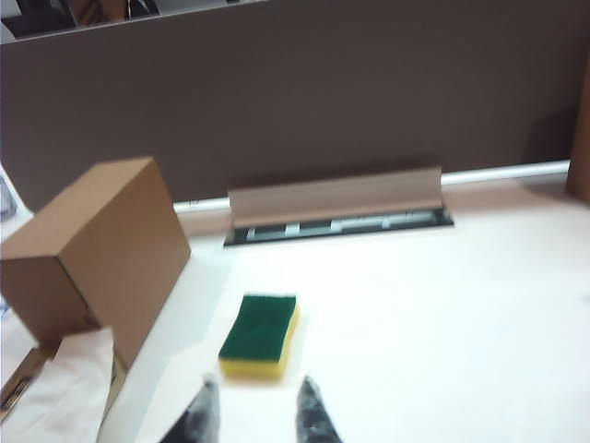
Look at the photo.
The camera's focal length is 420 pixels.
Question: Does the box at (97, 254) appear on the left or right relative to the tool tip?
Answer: left

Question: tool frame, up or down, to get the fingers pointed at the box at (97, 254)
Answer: down

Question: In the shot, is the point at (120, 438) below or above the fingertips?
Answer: below

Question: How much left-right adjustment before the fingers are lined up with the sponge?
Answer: left 42 mm

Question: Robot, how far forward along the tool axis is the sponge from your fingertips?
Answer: 273 mm

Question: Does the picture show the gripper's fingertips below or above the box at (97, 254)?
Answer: below

